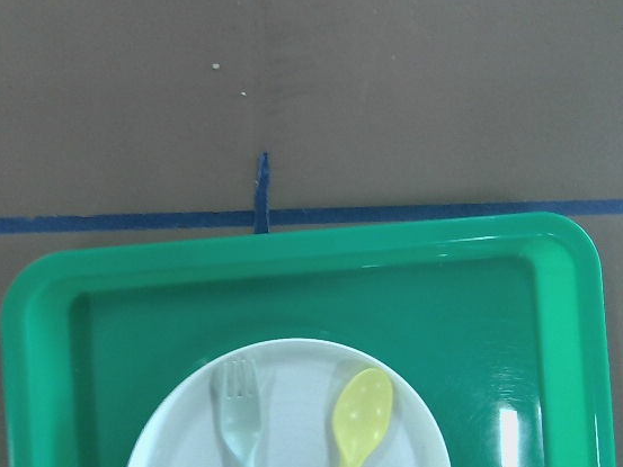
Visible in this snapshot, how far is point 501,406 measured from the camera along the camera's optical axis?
323mm

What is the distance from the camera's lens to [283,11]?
12.23 inches

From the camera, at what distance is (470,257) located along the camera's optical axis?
0.321 meters

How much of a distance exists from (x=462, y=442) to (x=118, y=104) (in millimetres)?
287

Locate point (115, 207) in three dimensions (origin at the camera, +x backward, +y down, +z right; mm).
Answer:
(-302, -15, -114)

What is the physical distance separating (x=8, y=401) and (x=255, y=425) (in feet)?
0.425

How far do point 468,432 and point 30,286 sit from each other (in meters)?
0.263

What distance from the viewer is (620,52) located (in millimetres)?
337

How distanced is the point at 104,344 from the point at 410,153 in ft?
0.700

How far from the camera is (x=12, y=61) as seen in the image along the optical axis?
29.4cm

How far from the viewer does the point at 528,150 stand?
0.333m

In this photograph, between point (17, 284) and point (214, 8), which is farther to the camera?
point (214, 8)

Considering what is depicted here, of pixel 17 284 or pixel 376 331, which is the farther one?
pixel 376 331

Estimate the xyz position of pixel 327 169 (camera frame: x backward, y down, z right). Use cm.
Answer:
(-31.7, -3.9, 0.9)

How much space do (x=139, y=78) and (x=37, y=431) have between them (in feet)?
0.657

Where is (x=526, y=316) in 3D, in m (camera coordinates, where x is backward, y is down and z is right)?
(-0.327, 0.052, 0.133)

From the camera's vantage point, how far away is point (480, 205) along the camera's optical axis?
0.328m

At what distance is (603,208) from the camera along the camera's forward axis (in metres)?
0.339

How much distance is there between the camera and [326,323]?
0.312m

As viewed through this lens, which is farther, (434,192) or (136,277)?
(434,192)

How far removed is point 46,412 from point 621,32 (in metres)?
0.409
